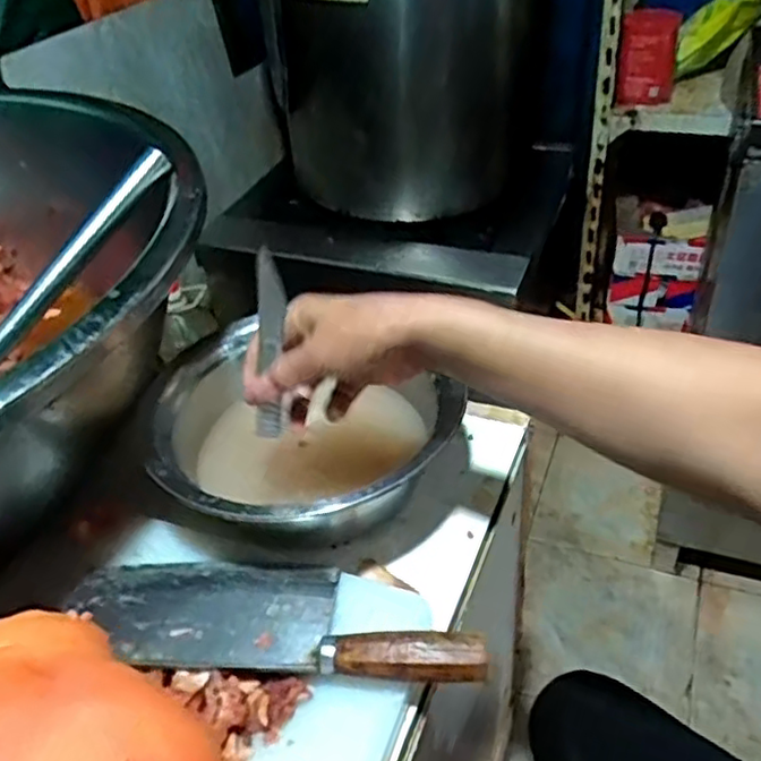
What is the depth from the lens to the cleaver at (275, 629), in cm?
48.8
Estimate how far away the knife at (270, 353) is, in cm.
50.8
